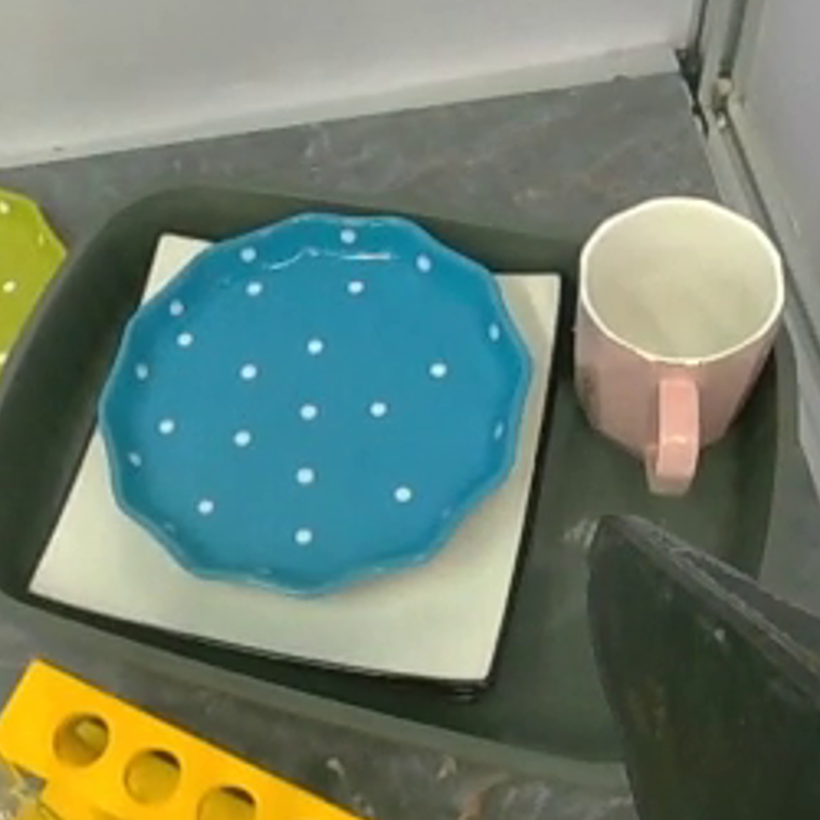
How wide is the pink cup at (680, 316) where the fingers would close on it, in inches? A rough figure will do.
It measures about 3 in.

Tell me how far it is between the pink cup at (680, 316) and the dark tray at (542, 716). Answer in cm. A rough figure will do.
Somewhere around 18 cm.

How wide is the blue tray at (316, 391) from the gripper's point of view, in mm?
Roughly 194 mm.

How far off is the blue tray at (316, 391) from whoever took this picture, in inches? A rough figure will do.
It's 24 in away.

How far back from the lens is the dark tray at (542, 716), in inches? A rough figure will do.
Looks like 22 in.

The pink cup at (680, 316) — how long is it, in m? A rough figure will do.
close to 0.13 m

